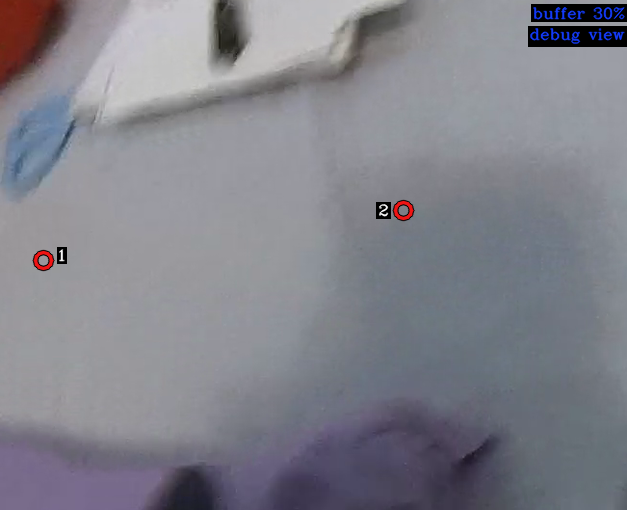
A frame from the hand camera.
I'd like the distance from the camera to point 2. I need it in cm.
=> 20.3
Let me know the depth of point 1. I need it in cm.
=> 27.9
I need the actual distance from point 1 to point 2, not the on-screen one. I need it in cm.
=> 18.5
